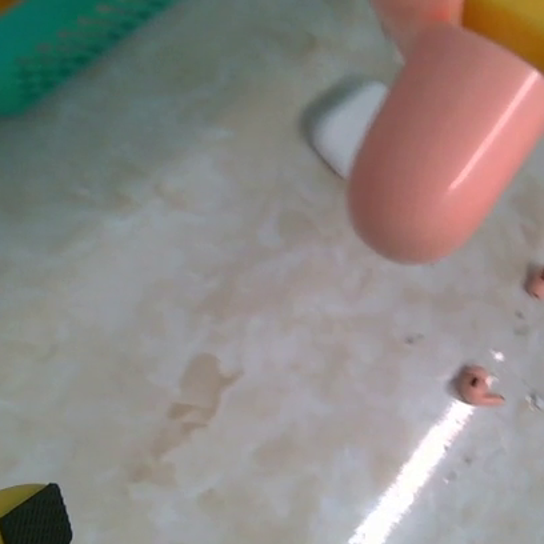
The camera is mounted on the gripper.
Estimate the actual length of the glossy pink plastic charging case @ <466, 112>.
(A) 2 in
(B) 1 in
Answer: (B)
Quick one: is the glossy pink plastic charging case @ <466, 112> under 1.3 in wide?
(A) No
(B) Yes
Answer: (B)
